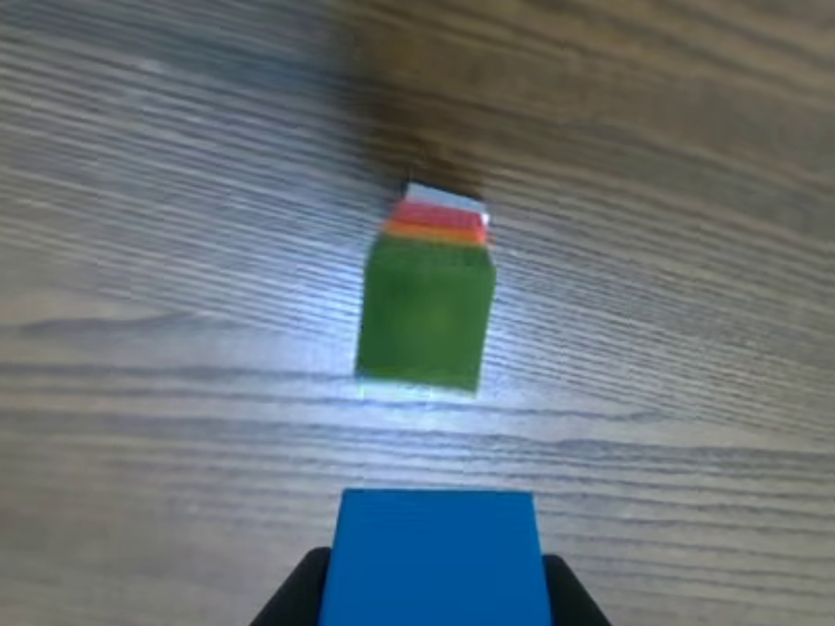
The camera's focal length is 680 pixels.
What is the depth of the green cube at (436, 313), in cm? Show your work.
True span ≈ 2.5 cm
Edges: (363, 305), (487, 320)
Span in the image = √((487 - 363)² + (320 - 305)²) = 125 px
Depth = focal length · true span / span in the image = 680 · 2.5 / 125 = 13.6 cm
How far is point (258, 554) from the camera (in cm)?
28.3
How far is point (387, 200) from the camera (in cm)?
23.1
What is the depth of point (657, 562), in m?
0.28
